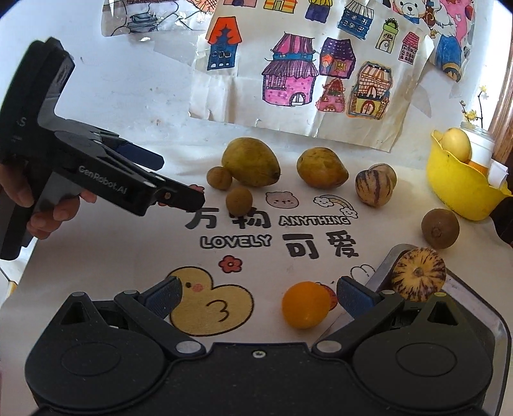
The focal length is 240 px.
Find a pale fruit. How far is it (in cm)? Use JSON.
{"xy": [457, 144], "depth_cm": 26.3}
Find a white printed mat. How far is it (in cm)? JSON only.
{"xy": [243, 256], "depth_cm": 20.2}
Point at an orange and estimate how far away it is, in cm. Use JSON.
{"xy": [305, 305], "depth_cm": 14.8}
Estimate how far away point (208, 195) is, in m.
0.26
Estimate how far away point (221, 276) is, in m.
0.18
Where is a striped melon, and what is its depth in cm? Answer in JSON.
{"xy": [418, 274], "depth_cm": 16.2}
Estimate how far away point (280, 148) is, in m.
0.36
